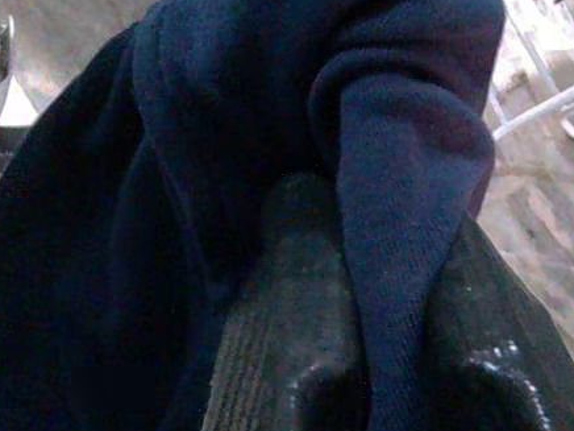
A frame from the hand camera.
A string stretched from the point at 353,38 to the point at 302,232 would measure 28 millimetres.
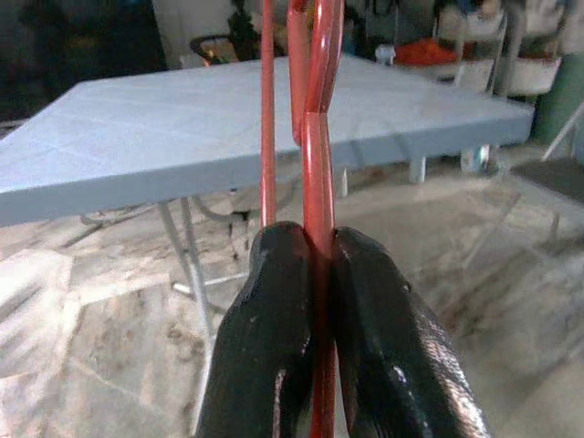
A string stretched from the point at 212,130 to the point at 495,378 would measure 925 millimetres.
